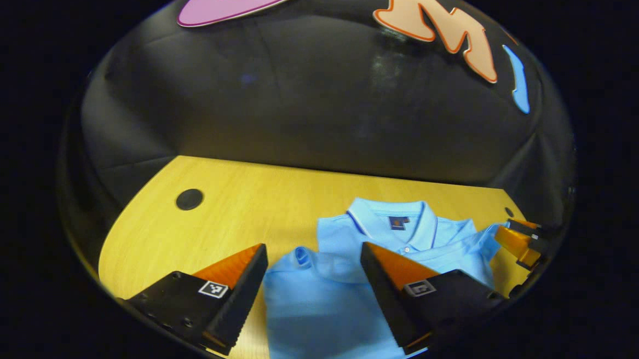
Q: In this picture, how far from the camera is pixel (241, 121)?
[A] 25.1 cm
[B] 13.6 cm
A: [A] 25.1 cm
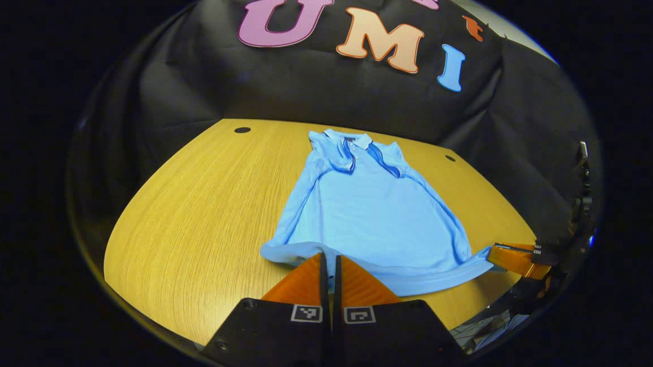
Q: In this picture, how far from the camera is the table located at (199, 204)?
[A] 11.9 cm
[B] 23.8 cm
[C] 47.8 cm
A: [B] 23.8 cm
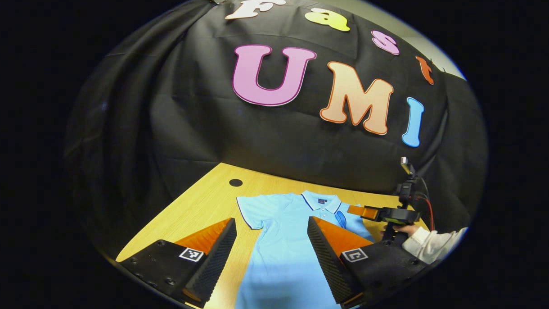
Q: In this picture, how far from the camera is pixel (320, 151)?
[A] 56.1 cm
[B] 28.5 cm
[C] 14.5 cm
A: [A] 56.1 cm
